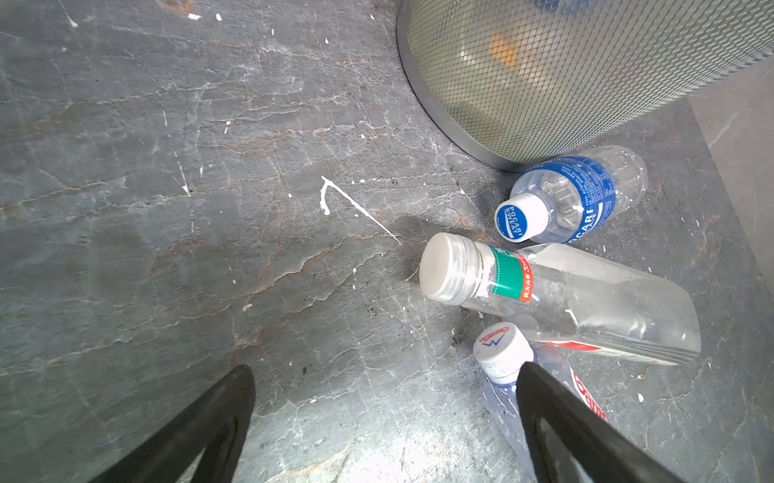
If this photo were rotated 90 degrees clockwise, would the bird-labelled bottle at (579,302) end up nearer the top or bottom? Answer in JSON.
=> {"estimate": "bottom"}
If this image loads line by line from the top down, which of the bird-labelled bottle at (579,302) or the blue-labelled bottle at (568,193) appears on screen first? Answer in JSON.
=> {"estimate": "the blue-labelled bottle"}
